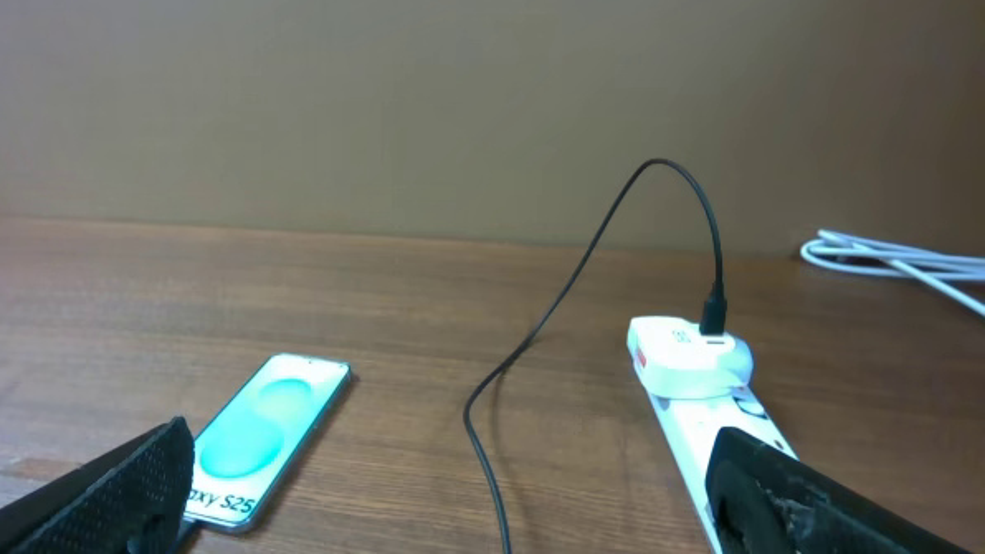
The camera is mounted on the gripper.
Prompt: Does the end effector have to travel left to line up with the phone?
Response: Yes.

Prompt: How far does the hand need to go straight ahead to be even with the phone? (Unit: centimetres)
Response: 19 centimetres.

